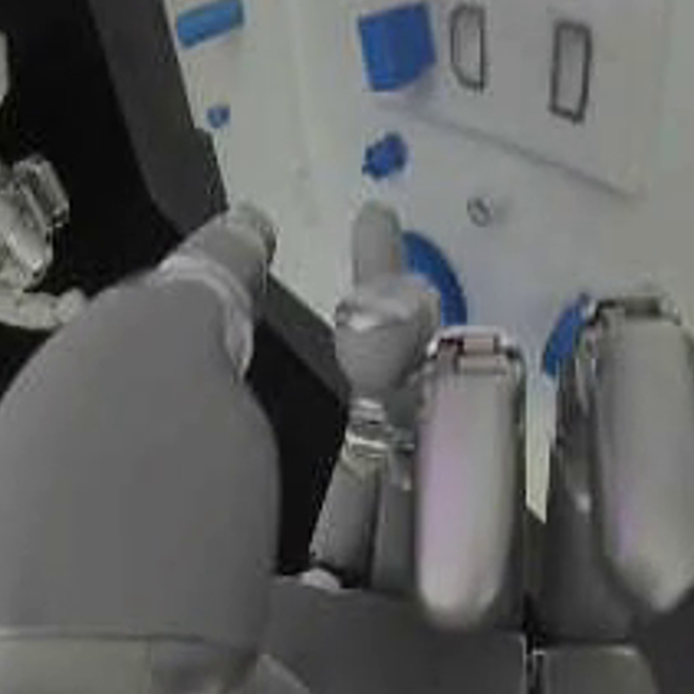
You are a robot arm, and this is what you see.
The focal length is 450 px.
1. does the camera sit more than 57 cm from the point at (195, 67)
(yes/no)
no
